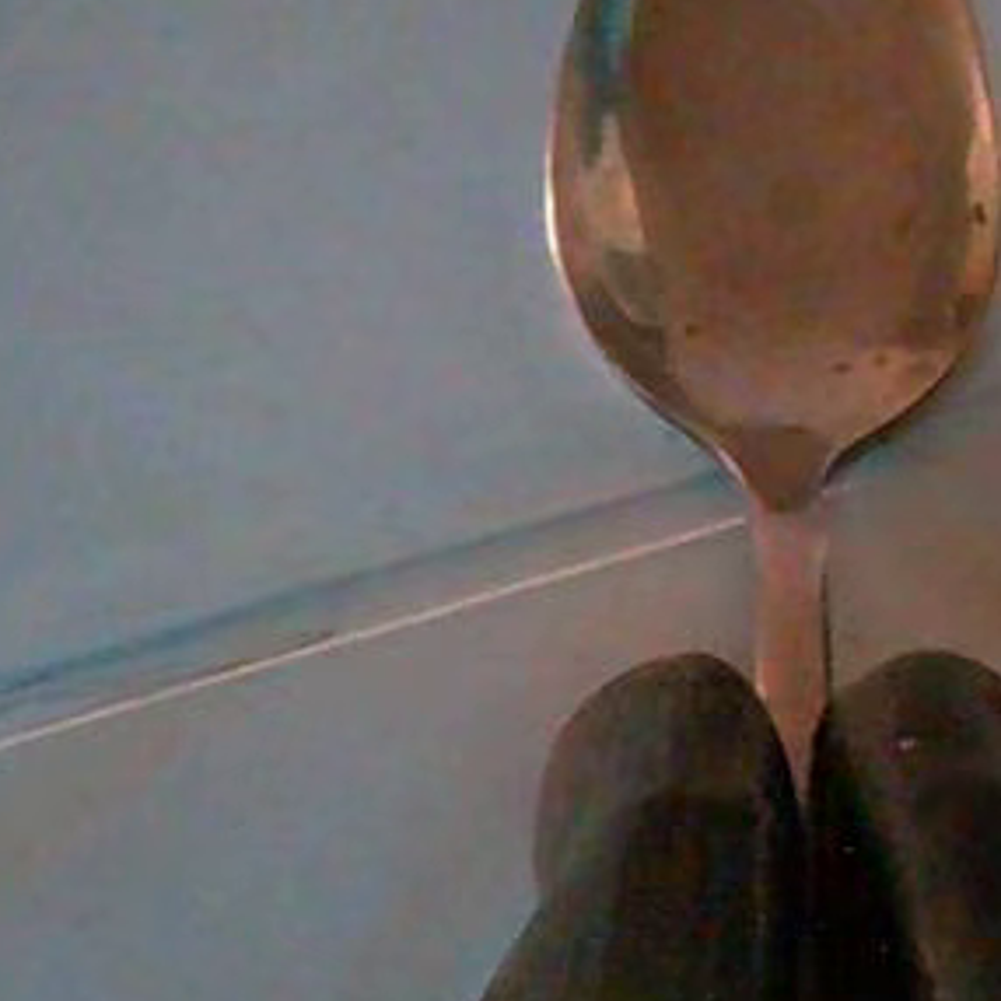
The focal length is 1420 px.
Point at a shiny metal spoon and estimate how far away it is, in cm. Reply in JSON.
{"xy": [782, 148], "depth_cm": 12.5}
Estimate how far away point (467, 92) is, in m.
0.127
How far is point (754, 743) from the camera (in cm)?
8.4
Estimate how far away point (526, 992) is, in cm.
6.6
